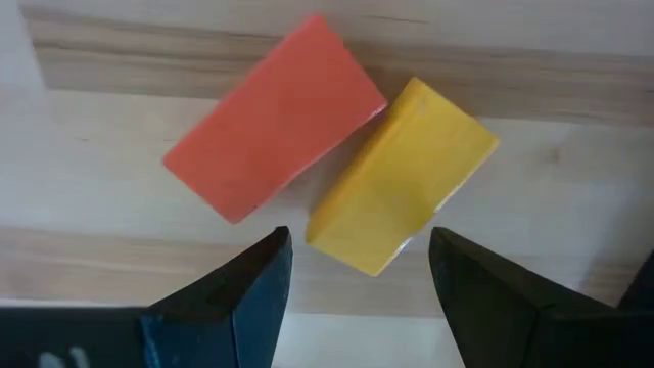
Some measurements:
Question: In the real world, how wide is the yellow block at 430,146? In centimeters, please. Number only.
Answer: 3.0

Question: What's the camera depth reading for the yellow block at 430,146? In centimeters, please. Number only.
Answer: 9.4

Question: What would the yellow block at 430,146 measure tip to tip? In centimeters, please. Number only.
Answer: 6.0

